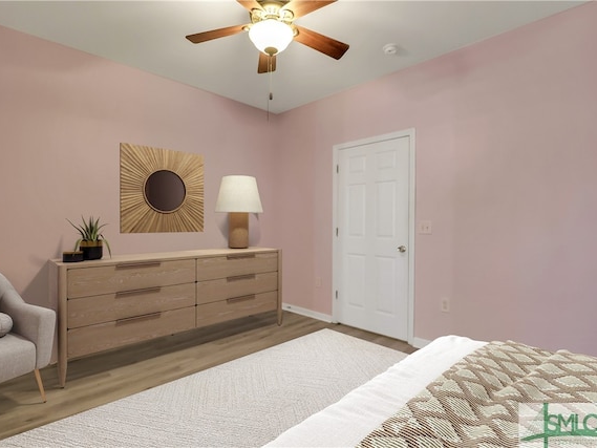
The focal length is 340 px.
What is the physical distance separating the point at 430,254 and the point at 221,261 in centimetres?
188

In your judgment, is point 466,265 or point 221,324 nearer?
point 466,265

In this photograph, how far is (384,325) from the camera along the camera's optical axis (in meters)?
3.33

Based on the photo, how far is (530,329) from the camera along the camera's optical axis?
245cm

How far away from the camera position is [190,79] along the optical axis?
3261 mm

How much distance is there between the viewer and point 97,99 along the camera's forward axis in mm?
2815

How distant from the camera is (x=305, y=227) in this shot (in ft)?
13.2

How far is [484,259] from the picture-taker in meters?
2.67

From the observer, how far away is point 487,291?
265cm

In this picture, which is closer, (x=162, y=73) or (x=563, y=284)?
(x=563, y=284)

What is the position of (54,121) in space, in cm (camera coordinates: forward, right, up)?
(260, -193, 81)

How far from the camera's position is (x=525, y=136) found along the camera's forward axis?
2472 millimetres

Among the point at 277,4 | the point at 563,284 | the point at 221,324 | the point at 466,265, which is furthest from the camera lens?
the point at 221,324

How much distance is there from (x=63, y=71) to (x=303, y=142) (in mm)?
2394

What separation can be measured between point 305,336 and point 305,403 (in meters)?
1.22

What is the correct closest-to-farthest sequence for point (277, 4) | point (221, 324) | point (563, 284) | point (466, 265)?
point (277, 4) < point (563, 284) < point (466, 265) < point (221, 324)

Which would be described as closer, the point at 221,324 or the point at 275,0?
the point at 275,0

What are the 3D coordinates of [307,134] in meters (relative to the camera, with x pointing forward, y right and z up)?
(3.98, 0.11, 1.05)

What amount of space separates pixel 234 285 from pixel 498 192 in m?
2.37

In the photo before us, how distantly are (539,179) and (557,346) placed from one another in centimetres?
115

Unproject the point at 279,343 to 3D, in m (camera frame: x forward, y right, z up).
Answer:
(3.08, -0.18, -1.10)

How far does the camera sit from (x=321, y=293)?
3.87m

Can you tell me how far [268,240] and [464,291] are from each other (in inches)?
90.8
